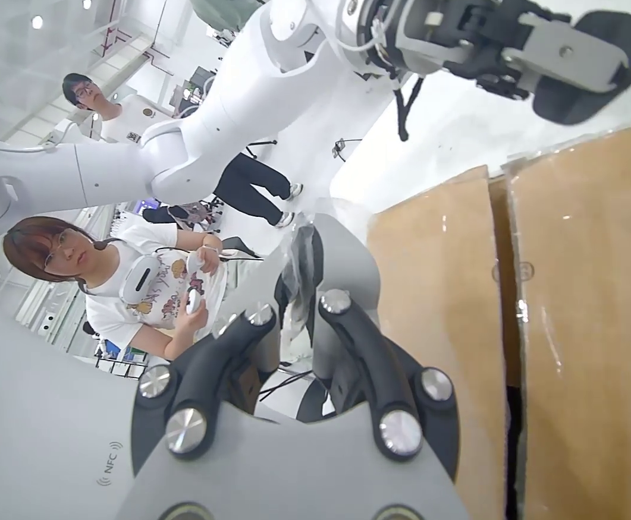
**Is the spot at pixel (464, 467) nearer the camera than the spot at pixel (443, 226) is?**
Yes

**Range to the spot at pixel (578, 487)? Answer in centimetres. Round it. Leave out the unit.**
10

**Along the viewing direction, how far away is the spot at pixel (426, 245)? Answer in centimetres. Round it. Leave out the unit.**
19

**From the viewpoint of this shot, is the spot at pixel (303, 131) under 300 centimeters away?**
Yes

**Find the depth of the spot at pixel (515, 70). Answer in centimetres. Round it. Leave out the unit.**
14

**How far is the spot at pixel (269, 71) from where the picture was taken? Answer in centimetres. Round it. Leave out the unit.**
27

